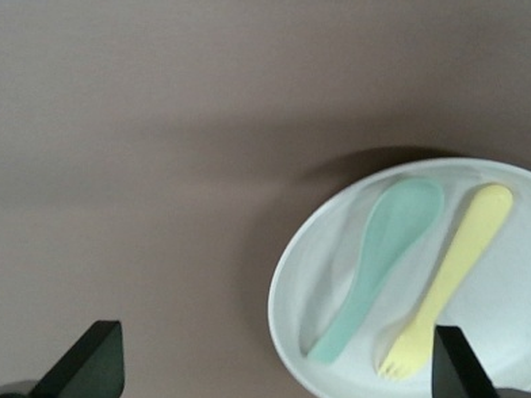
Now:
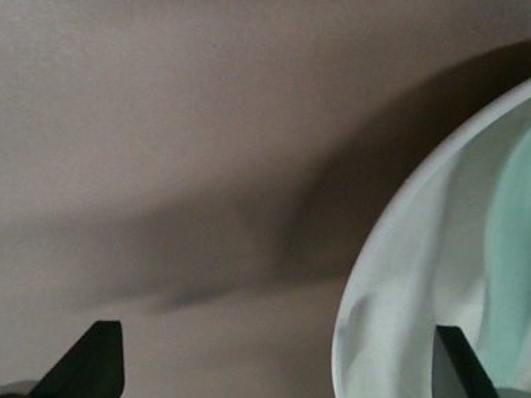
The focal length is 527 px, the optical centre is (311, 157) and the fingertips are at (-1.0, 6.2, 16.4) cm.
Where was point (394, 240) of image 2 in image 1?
[315, 231]
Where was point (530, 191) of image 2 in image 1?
[390, 220]
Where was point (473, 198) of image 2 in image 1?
[359, 218]
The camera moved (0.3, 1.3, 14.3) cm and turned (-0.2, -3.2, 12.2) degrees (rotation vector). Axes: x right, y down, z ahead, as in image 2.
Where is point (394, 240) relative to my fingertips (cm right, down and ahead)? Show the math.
Same point in image 1: (315, 231)
Lens distortion: small
Without the rotation = (315, 231) rotated by (0.2, 3.2, -12.2) degrees = (360, 224)
Parallax in x = 360 - 394 = -34 px
Pixels from centre = 360 - 311 = 49 px
Depth = (focal length × move right - pixels from centre × move ahead) / parallax = (527 × 0.3 - 49 × 14.3) / (-34) = (158.1 - 700.7) / (-34) = -542.6 / (-34) = 16.0 cm
Right of the camera = (x - centre x) × depth / focal length = (394 - 311) × 16.0 / 527 = 2.5 cm
Down from the camera = (y - centre y) × depth / focal length = (240 - 157) × 16.0 / 527 = 2.5 cm
From the fingertips = (right, down, depth) - fingertips = (2.5, 2.5, 16.0) - (-1.0, 6.2, 16.4) = (3.5, -3.7, -0.4) cm
Between the fingers? no
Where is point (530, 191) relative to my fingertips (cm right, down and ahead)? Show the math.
Same point in image 1: (390, 220)
Lens distortion: small
Without the rotation = (390, 220) rotated by (0.2, 3.2, -12.2) degrees = (432, 197)
Parallax in x = 432 - 530 = -98 px
Pixels from centre = 432 - 311 = 121 px
Depth = (focal length × move right - pixels from centre × move ahead) / parallax = (527 × 0.3 - 121 × 14.3) / (-98) = (158.1 - 1730.3) / (-98) = -1572.2 / (-98) = 16.0 cm
Right of the camera = (x - centre x) × depth / focal length = (530 - 311) × 16.0 / 527 = 6.6 cm
Down from the camera = (y - centre y) × depth / focal length = (191 - 157) × 16.0 / 527 = 1.0 cm
From the fingertips = (right, down, depth) - fingertips = (6.6, 1.0, 16.0) - (-1.0, 6.2, 16.4) = (7.6, -5.2, -0.4) cm
Between the fingers? no
